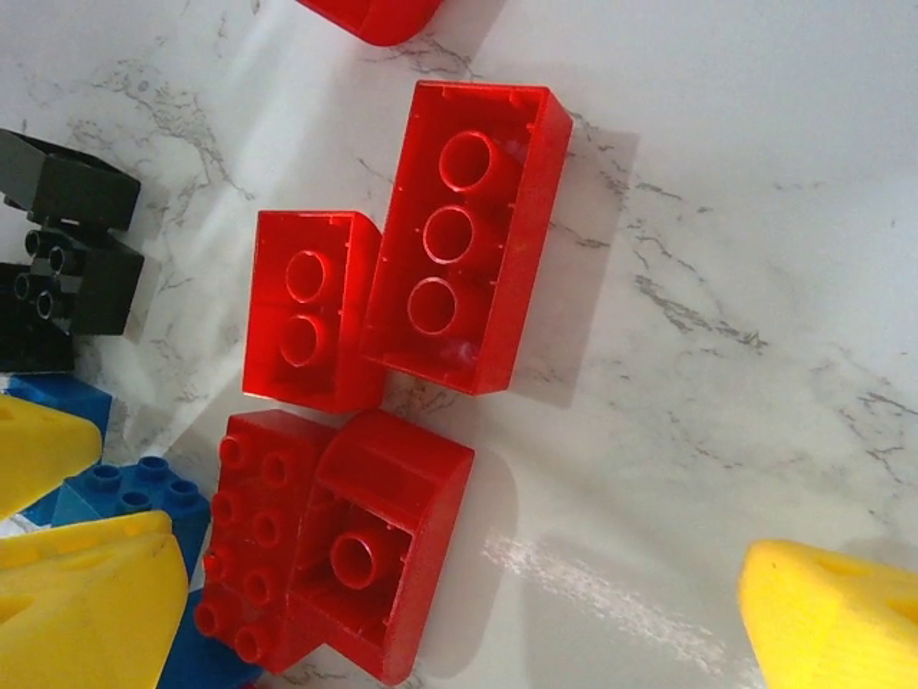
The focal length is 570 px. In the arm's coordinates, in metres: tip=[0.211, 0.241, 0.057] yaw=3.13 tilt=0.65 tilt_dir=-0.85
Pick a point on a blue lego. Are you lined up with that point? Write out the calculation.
Blue lego: pixel (202, 663)
Where the gripper would land, going straight down: (550, 508)
Offset right in the image ~ -0.094 m
Offset up in the image ~ -0.050 m
Image right, in the arm's axes = (cos(yaw), sin(yaw)) = (cos(3.13), sin(3.13)) = (-1.000, 0.012)
Image up, in the arm's axes = (-sin(yaw), cos(yaw)) = (-0.012, -1.000)
Move = offset right * image right + offset up * image up = -0.094 * (-1.000, 0.012) + (-0.050) * (-0.012, -1.000) = (0.095, 0.049) m
Target = tip + move = (0.211, 0.241) + (0.095, 0.049) = (0.306, 0.290) m
Distance to move = sqrt(0.095**2 + 0.049**2) = 0.107 m
Lined up (within 0.02 m)? 0.107 >= 0.02, so no
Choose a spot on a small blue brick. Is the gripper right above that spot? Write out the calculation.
Small blue brick: pixel (106, 491)
Where the gripper would land, going straight down: (550, 508)
Offset right in the image ~ -0.132 m
Offset up in the image ~ -0.005 m, ignoring height (the point only appears above the landing spot because of the viewpoint)
Image right, in the arm's axes = (cos(yaw), sin(yaw)) = (cos(3.13), sin(3.13)) = (-1.000, 0.012)
Image up, in the arm's axes = (-sin(yaw), cos(yaw)) = (-0.012, -1.000)
Move = offset right * image right + offset up * image up = -0.132 * (-1.000, 0.012) + (-0.005) * (-0.012, -1.000) = (0.132, 0.003) m
Target = tip + move = (0.211, 0.241) + (0.132, 0.003) = (0.343, 0.244) m
Distance to move = sqrt(0.132**2 + 0.003**2) = 0.132 m
Lined up (within 0.02 m)? 0.132 >= 0.02, so no
